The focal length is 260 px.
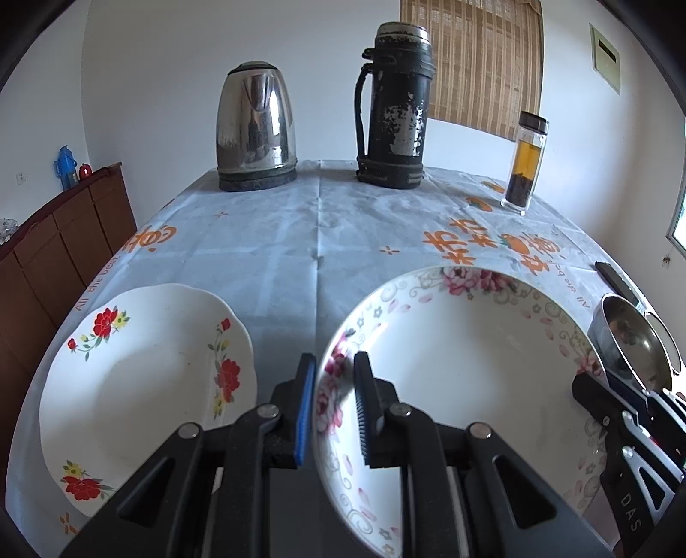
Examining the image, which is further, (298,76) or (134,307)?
(298,76)

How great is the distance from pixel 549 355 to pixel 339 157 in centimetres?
170.8

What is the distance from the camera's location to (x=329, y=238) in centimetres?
29.2

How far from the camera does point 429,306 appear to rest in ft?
0.517

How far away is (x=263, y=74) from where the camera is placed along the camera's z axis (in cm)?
30.9

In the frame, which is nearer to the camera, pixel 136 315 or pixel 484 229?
pixel 136 315

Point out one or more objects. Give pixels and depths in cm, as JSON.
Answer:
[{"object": "printed tablecloth", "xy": [300, 240], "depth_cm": 28.7}, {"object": "large floral bowl", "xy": [463, 365], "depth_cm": 14.3}]

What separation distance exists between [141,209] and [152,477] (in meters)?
2.437

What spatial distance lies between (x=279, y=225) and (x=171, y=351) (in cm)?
20.7

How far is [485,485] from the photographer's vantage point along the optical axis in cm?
4.3

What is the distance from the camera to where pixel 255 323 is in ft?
0.631

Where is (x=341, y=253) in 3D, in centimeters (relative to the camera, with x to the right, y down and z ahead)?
(0.7, -4.1, 26.7)

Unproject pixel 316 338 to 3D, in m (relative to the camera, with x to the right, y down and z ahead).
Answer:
(-0.013, 0.032, 0.184)

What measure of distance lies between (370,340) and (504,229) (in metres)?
0.351

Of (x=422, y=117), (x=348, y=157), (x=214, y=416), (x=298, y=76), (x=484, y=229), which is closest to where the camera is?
(x=214, y=416)

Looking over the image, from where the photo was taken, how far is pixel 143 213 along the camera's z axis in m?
1.739

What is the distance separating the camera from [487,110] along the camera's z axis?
1.274 m

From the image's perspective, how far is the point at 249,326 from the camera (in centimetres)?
19.0
